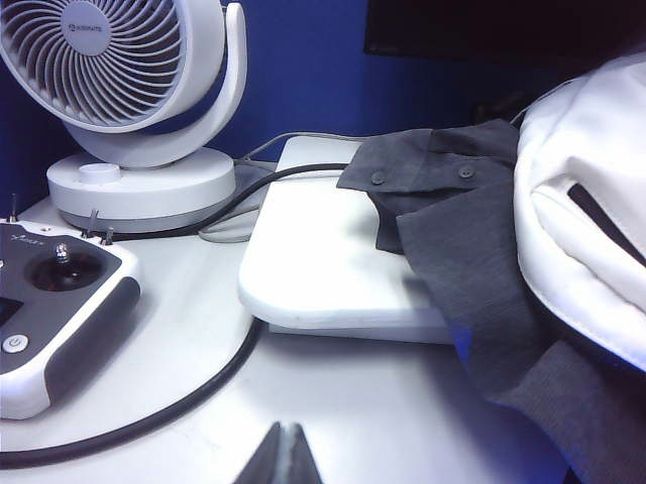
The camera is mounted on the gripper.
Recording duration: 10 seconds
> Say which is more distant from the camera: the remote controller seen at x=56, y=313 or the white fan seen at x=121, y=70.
white fan
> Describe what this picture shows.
A white fan, a handheld controller with joysticks, a raised white platform, a dark gray cloth and a white fabric item sit on a white surface in front of a blue background.
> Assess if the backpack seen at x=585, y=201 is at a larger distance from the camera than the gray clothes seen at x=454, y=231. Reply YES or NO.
NO
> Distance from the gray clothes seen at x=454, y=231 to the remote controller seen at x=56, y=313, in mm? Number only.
258
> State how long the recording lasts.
The recording lasts 10 seconds.
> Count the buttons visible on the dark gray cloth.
Two buttons
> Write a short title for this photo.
Fan, Controller and Cloth on a Desk
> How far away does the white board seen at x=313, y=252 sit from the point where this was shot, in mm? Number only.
364
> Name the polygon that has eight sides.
An octagon
